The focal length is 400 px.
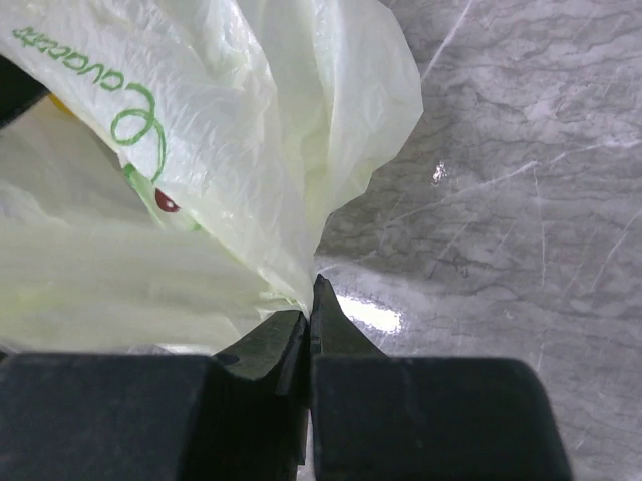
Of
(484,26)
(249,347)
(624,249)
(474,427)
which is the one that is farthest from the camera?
(484,26)

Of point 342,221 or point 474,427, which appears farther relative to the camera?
point 342,221

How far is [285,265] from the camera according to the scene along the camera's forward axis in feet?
0.423

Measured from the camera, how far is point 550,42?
21.5 centimetres

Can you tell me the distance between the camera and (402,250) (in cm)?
24.9

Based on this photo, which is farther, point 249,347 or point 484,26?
point 484,26

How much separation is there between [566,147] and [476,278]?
0.086 m

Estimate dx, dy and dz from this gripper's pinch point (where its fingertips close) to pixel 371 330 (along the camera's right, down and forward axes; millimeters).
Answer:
(33, 42, 108)

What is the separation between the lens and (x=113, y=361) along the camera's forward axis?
0.033 m

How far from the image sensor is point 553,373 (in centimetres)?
21.4

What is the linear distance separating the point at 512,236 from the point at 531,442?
21.4cm

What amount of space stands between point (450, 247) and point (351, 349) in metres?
0.170

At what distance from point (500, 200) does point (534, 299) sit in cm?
5.8

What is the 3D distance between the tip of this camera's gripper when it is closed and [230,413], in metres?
0.107

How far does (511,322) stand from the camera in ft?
0.733

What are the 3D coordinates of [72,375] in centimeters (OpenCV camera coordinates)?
(-2.2, 1.2, 3.3)

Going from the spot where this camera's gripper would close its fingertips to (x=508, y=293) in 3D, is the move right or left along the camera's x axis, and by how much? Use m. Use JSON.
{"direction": "right", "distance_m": 0.108}

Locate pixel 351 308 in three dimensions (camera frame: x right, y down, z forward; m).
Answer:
(0.015, 0.047, 0.263)

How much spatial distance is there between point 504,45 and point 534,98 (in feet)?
0.119

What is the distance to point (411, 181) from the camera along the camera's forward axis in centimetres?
24.7

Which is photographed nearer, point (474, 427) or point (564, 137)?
point (474, 427)

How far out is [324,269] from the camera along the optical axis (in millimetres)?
272

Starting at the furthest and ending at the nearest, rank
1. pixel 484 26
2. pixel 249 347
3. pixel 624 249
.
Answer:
pixel 484 26 → pixel 624 249 → pixel 249 347

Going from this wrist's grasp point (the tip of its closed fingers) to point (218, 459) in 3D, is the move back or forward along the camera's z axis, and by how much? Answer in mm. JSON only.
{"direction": "back", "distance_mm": 111}

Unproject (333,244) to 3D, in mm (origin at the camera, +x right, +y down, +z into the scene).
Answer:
(3, 4, 269)

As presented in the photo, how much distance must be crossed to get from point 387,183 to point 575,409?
0.541 feet

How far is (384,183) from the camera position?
0.254m
